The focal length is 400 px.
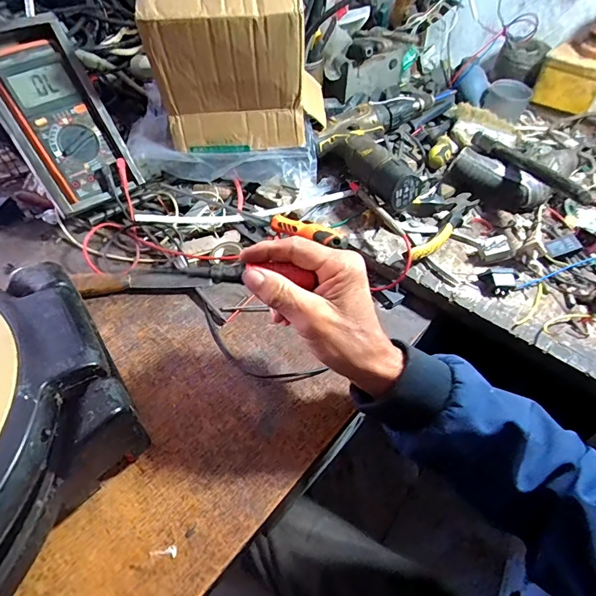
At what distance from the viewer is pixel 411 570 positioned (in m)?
0.552

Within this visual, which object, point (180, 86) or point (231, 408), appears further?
point (180, 86)

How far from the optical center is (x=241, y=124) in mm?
517

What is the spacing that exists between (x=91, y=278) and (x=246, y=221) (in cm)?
19.1

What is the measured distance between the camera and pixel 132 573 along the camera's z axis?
29.9cm

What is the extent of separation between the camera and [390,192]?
1.548 feet

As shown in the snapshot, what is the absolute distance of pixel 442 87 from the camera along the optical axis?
2.539ft

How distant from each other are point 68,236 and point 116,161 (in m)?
0.114

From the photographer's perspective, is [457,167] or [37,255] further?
[457,167]

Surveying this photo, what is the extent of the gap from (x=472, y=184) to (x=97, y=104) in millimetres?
496

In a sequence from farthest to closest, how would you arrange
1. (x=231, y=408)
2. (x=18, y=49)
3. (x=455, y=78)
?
(x=455, y=78), (x=18, y=49), (x=231, y=408)

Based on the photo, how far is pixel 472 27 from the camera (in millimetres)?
879

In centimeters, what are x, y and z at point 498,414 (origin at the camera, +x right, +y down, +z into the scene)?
(15.8, 9.2, 31.6)

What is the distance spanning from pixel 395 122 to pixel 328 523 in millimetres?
622

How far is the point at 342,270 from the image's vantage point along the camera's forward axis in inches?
11.38

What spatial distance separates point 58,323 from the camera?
0.309 meters

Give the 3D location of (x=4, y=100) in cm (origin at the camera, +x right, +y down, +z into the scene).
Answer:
(-32.8, -22.1, 44.7)

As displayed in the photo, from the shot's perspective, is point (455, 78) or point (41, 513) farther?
point (455, 78)

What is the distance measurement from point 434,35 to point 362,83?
12.19 inches

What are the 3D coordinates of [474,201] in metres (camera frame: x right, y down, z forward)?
(0.237, -0.129, 0.537)

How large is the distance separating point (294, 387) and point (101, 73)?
556 mm

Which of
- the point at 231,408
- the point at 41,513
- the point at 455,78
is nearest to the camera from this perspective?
the point at 41,513

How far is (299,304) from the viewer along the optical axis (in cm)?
28.5
